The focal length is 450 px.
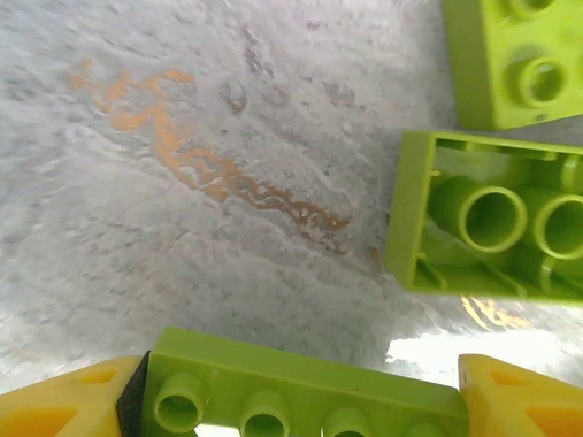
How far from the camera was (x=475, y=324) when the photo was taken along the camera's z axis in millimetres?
116

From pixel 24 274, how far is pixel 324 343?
0.248 feet

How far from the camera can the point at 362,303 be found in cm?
11.3

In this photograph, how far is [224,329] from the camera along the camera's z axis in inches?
4.47

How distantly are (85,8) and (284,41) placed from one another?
44 mm

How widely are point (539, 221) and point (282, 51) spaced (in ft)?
0.213

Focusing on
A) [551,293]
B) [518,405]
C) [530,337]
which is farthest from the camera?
[530,337]

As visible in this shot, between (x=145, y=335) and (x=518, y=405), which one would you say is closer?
(x=518, y=405)

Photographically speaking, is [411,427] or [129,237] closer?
[411,427]

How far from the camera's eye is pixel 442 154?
0.338 ft

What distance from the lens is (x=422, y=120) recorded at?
0.104 meters

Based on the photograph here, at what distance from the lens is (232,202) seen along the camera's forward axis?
0.107 meters

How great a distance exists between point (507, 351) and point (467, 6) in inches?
3.36

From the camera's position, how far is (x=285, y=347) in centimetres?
11.5

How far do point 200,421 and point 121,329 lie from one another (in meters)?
0.039

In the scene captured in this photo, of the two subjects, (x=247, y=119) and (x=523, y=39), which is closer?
(x=523, y=39)

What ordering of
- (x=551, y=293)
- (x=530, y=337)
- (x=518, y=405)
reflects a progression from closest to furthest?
1. (x=518, y=405)
2. (x=551, y=293)
3. (x=530, y=337)

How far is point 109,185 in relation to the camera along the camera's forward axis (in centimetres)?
10.5

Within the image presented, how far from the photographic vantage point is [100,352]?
0.114 m

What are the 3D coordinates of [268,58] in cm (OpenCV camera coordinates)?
(-0.5, -3.6, 10.0)

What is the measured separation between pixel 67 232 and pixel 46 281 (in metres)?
0.014

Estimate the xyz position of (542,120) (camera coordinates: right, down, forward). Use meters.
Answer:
(0.049, -0.019, 0.086)

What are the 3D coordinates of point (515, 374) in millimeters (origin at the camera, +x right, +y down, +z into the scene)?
(39, 27, 79)
